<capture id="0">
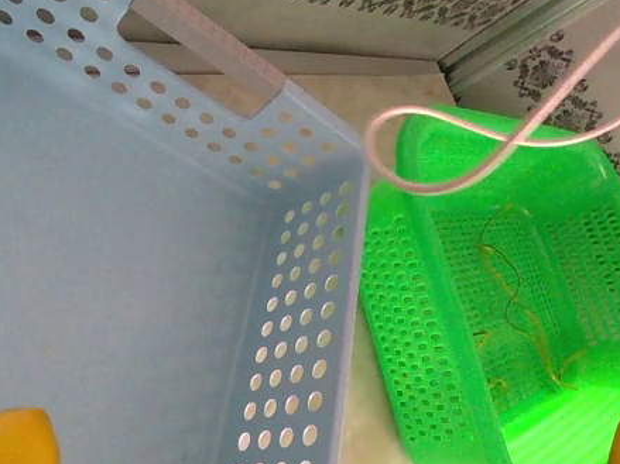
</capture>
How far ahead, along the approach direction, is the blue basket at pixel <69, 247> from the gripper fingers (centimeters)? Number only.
16.3

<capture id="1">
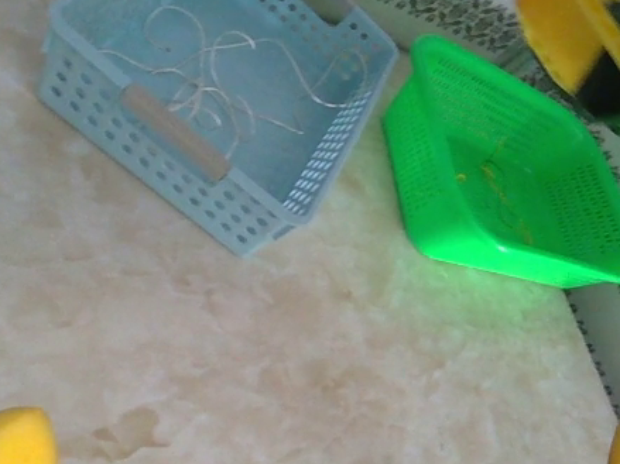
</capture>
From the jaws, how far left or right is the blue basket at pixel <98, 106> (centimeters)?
left: 15.8

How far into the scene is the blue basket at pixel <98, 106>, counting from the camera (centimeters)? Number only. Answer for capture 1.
37.3

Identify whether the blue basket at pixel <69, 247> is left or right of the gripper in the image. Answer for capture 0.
left

